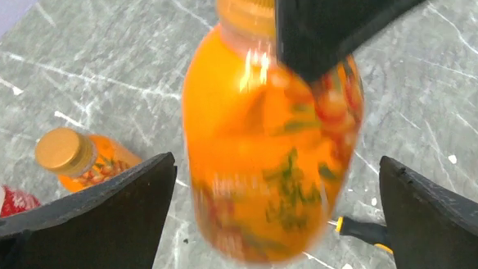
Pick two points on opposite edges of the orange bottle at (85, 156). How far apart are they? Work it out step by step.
Real span ≈ 5.7 cm
Endpoints: (64, 186), (101, 135)
Apparent span = √((101 − 64)² + (186 − 135)²) = 63 px
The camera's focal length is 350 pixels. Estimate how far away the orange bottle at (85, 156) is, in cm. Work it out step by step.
Distance = focal length × real span ÷ apparent span = 350 × 5.7 ÷ 63 = 31.7 cm
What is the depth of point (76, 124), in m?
0.45
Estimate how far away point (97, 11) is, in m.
0.52
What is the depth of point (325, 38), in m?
0.08
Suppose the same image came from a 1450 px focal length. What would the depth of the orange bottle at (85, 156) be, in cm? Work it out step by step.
Distance = focal length × real span ÷ apparent span = 1450 × 5.7 ÷ 63 = 131.2 cm
